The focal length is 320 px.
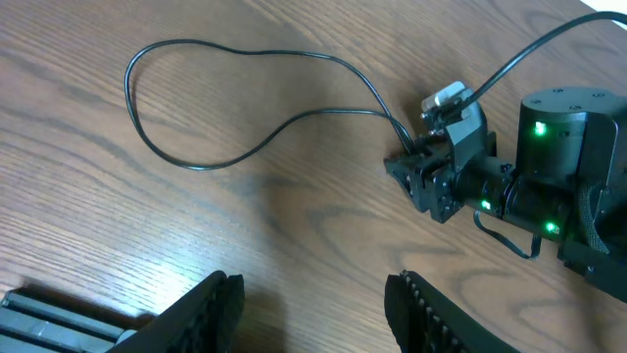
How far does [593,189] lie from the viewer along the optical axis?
22.4 cm

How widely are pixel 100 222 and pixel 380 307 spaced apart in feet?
1.071

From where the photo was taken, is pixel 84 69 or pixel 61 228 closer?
pixel 61 228

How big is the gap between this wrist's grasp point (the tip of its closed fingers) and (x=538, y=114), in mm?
227

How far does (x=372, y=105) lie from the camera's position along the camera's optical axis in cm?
43.2

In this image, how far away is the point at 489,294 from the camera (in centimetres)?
42.5

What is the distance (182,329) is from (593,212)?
27.9cm

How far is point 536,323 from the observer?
0.435m

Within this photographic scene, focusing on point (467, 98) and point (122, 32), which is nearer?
point (467, 98)

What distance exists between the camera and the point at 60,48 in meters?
0.345

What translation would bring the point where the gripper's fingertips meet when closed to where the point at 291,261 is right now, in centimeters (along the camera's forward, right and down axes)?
(27.3, -2.7, 6.4)

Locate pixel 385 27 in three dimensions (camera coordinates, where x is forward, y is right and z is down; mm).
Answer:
(461, 101, -216)

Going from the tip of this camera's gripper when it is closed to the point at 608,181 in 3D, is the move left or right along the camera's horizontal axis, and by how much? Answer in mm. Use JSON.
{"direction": "right", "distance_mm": 205}

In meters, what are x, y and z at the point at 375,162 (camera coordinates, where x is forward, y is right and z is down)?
(0.417, 0.078, -0.019)

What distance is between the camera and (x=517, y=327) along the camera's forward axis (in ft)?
1.399

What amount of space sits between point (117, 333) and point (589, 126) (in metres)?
0.430

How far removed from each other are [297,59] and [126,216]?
27.5cm

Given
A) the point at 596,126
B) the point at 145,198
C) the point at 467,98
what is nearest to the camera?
the point at 596,126

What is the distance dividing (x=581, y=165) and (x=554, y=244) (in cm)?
30.7

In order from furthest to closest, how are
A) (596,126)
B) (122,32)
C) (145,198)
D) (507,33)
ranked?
(507,33) → (122,32) → (145,198) → (596,126)

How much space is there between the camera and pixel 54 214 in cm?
31.8

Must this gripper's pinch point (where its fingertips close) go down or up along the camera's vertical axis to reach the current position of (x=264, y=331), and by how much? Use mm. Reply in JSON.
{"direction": "down", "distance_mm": 136}

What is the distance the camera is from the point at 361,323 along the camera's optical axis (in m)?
0.376

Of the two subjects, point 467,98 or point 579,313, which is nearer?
point 467,98

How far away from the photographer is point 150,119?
35.6 cm

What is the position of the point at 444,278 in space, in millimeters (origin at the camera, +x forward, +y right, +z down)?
(412, 167, 133)

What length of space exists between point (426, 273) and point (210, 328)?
0.377 meters
